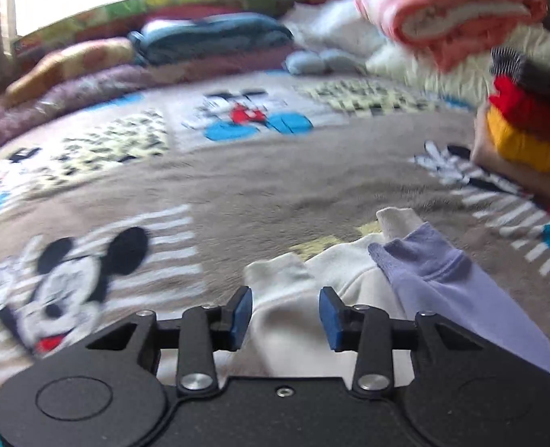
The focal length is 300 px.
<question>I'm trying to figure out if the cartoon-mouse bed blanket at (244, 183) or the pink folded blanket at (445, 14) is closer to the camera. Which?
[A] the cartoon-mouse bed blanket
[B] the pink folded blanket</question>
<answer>[A] the cartoon-mouse bed blanket</answer>
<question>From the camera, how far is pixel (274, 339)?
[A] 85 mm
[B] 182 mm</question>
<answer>[B] 182 mm</answer>
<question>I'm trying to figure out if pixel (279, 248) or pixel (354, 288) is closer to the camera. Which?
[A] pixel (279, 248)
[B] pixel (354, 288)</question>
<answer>[B] pixel (354, 288)</answer>
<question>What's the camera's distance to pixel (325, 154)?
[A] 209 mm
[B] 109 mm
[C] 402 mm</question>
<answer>[C] 402 mm</answer>
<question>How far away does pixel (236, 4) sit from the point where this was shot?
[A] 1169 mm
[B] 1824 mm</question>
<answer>[A] 1169 mm</answer>
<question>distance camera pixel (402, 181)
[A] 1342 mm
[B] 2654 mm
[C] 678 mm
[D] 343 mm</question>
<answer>[D] 343 mm</answer>
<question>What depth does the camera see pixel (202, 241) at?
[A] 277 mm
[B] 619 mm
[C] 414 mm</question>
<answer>[A] 277 mm</answer>
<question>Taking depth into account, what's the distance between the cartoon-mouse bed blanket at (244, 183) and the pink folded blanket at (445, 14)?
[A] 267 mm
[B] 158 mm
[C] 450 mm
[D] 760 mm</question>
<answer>[D] 760 mm</answer>
